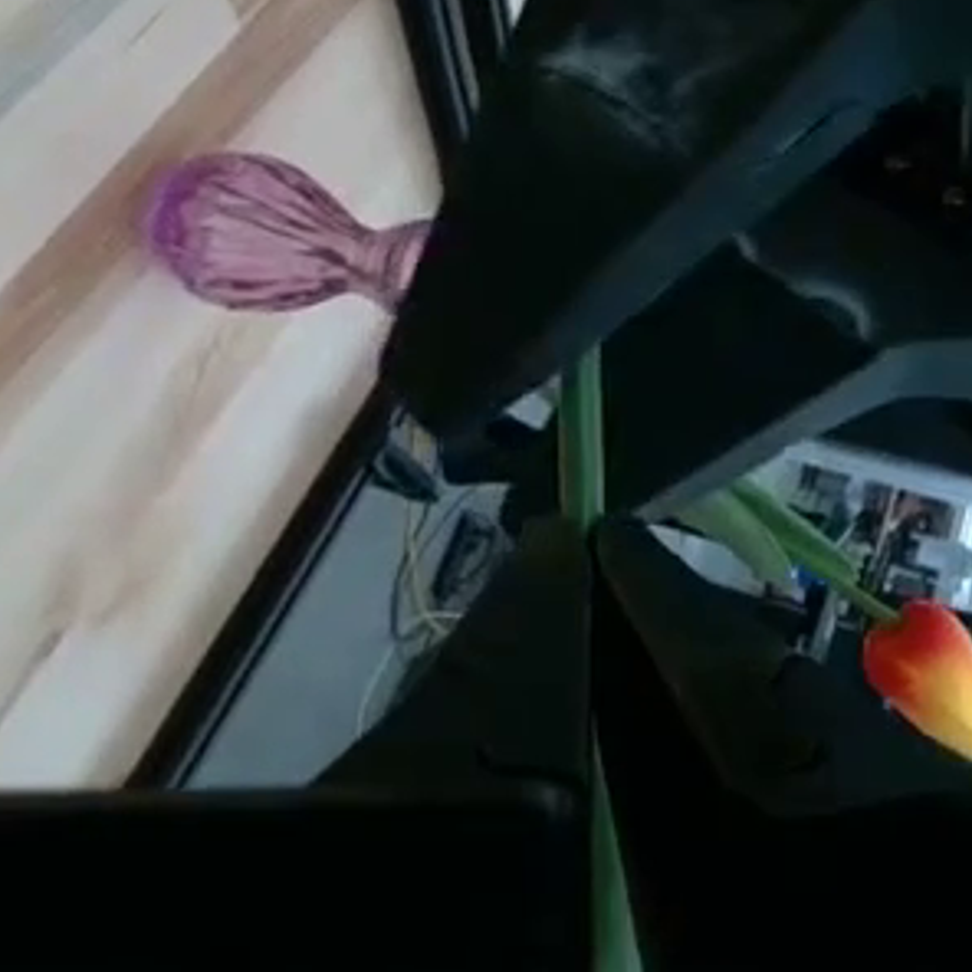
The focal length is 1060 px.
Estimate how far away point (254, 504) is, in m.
0.52
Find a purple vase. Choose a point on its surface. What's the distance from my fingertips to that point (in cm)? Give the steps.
Where the fingertips would meet: at (587, 567), depth ~ 10.9 cm
Purple vase: at (254, 231), depth ~ 38.6 cm
Ahead = object depth - fingertip depth = 38.6 - 10.9 = 27.7 cm
Right of the fingertips ~ -9.4 cm
Down from the fingertips ~ -7.5 cm
Distance = sqrt(ahead**2 + right**2 + down**2) = sqrt(27.7**2 + (-9.4)**2 + (-7.5)**2) = 30.2 cm
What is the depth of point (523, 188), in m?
0.10
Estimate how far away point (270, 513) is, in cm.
53.3
